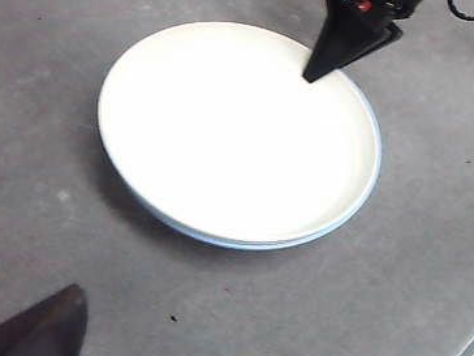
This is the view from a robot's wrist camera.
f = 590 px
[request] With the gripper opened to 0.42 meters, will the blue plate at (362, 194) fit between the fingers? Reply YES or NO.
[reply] YES
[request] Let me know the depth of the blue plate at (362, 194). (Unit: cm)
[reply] 46.5
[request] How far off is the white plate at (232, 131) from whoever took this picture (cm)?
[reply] 49.3
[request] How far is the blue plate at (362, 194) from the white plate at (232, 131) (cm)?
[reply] 12.2
